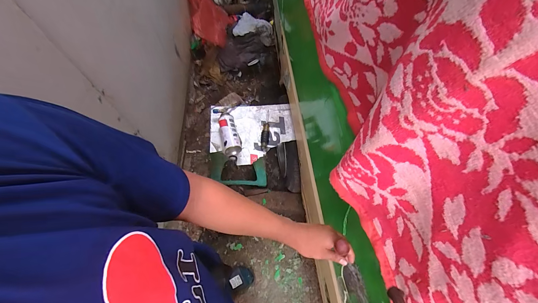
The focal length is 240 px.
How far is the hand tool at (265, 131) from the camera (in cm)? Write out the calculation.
Opposite edges: (267, 110), (264, 151)
Real size across the line of sight ≈ 18.3 cm
Size in the image = √((267 - 264)² + (151 - 110)²) = 41 px
Depth = focal length · real size / size in the image = 240 · 18.3 / 41 = 107.1 cm
